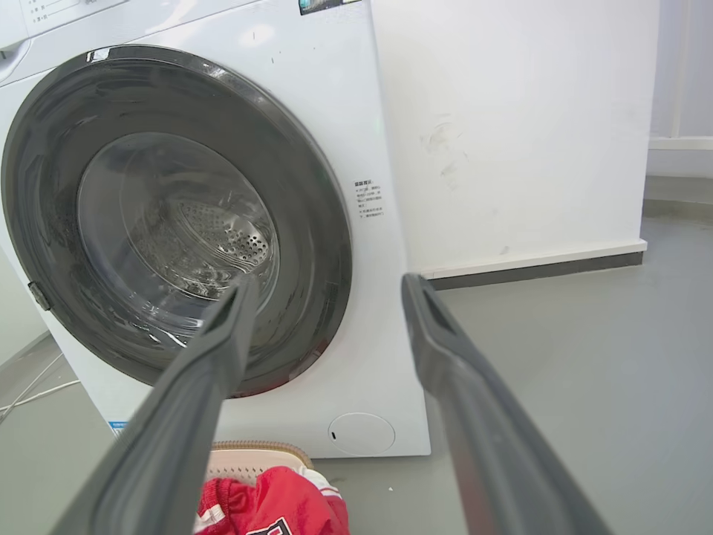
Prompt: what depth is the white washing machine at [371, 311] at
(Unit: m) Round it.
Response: 0.52 meters

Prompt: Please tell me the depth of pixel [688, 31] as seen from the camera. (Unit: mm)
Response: 1191 millimeters

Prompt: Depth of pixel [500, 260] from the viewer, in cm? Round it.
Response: 113 centimeters

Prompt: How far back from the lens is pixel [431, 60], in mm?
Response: 911 millimeters

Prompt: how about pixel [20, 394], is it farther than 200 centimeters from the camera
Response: No

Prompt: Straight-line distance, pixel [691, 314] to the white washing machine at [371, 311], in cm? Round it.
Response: 83 centimeters

